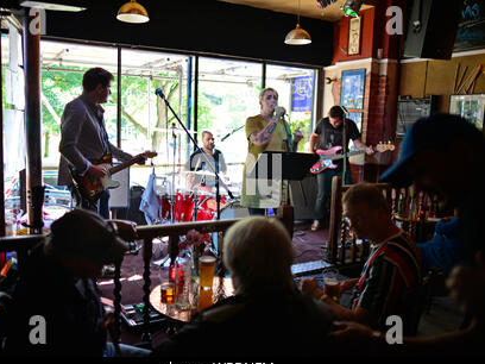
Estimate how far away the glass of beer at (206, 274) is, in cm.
218.4
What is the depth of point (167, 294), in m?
2.25
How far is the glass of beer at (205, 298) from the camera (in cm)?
219.1
